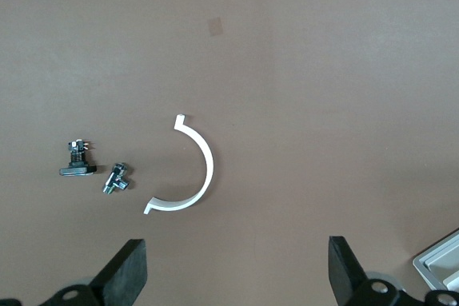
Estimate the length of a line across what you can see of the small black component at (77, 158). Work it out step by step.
Real size ≈ 6.5 cm
Endpoints: (77, 139), (77, 175)
Apparent size = 175 - 139 = 36 px
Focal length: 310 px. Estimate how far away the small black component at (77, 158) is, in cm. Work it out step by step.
Distance = focal length * real size / apparent size = 310 * 6.5 / 36 = 56.0 cm
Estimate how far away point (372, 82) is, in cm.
54.2
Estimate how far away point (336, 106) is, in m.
0.549
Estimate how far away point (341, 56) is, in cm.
53.8
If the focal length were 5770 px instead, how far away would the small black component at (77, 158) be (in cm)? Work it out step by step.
Distance = focal length * real size / apparent size = 5770 * 6.5 / 36 = 1041.8 cm
